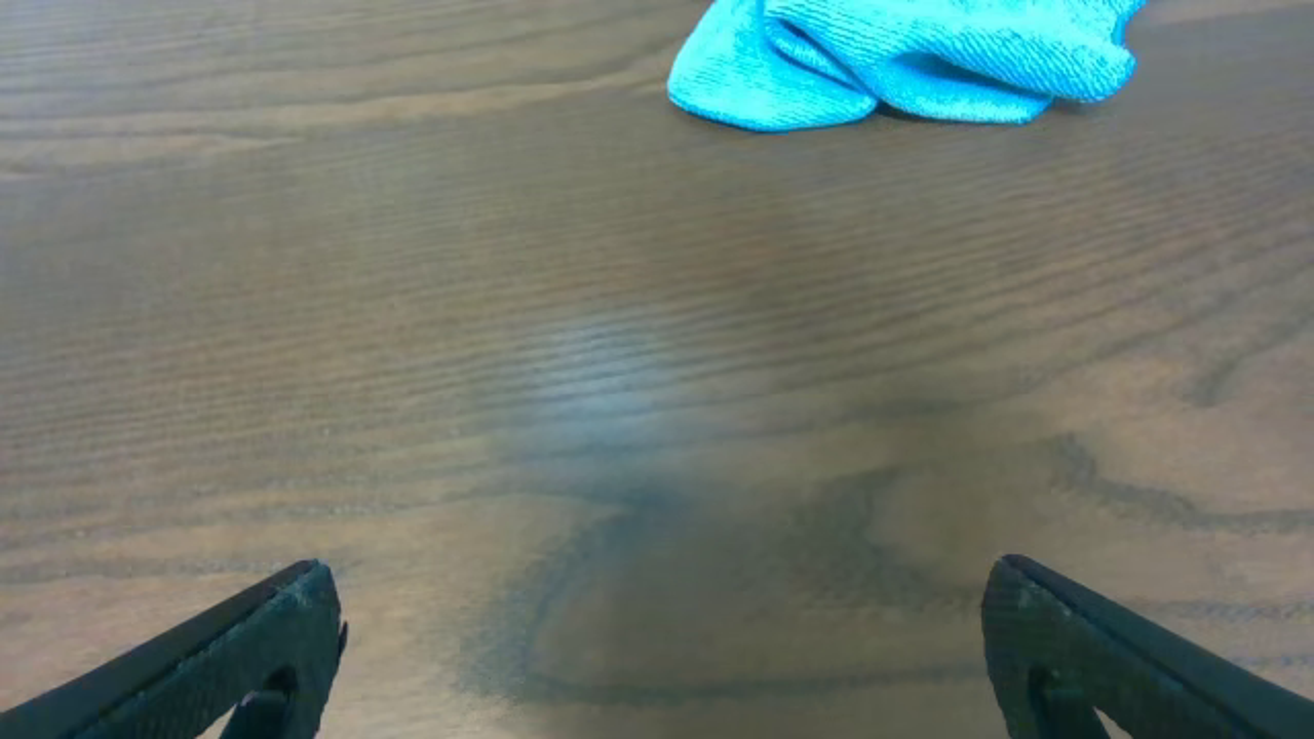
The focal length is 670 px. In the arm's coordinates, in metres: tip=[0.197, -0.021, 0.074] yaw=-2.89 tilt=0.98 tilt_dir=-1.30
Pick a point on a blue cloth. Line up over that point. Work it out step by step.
Blue cloth: pixel (791, 64)
Going straight down, the gripper lands at: (661, 683)
Offset right in the picture ≈ 0.052 m
Offset up in the picture ≈ 0.216 m
Picture right, in the arm's axes = (cos(yaw), sin(yaw)) = (cos(-2.89), sin(-2.89)) = (-0.969, -0.249)
Picture up, in the arm's axes = (-sin(yaw), cos(yaw)) = (0.249, -0.969)
Move = offset right * picture right + offset up * picture up = 0.052 * (-0.969, -0.249) + 0.216 * (0.249, -0.969) = (0.003, -0.222) m
Goal = tip + move = (0.197, -0.021) + (0.003, -0.222) = (0.200, -0.243) m
Distance to move = sqrt(0.003^2 + (-0.222)^2) = 0.222 m
Lined up already (within 0.02 m)? 0.222 >= 0.02, so no
